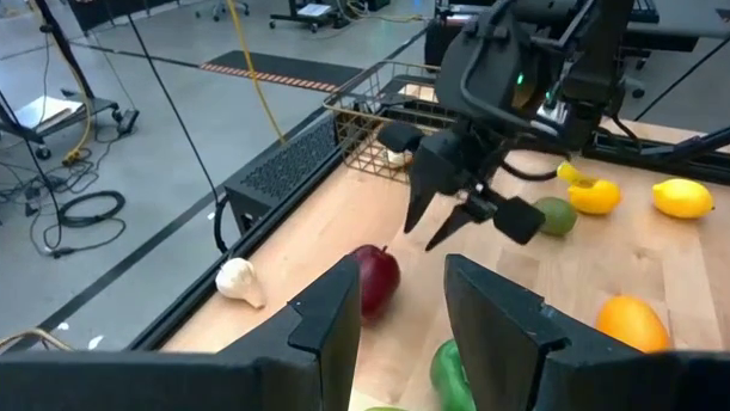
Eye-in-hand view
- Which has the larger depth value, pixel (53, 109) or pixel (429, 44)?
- Pixel (429, 44).
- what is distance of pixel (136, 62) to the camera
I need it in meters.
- Approximately 3.64 m.
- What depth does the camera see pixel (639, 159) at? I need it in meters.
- Approximately 0.63 m.
